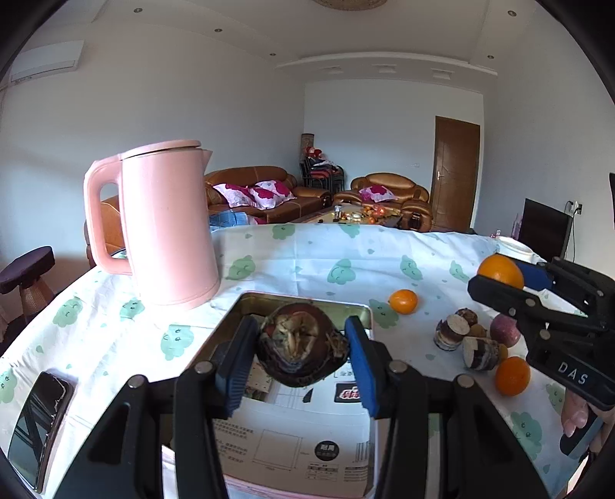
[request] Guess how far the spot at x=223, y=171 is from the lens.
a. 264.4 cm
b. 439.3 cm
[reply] a. 264.4 cm
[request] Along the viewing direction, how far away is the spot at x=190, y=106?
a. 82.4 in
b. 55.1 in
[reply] a. 82.4 in
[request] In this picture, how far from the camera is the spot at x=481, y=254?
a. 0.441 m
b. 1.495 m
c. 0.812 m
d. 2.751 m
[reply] a. 0.441 m
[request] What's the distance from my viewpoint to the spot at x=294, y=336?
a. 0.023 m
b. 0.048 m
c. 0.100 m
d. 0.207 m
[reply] c. 0.100 m
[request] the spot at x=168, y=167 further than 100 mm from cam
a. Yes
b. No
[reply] a. Yes
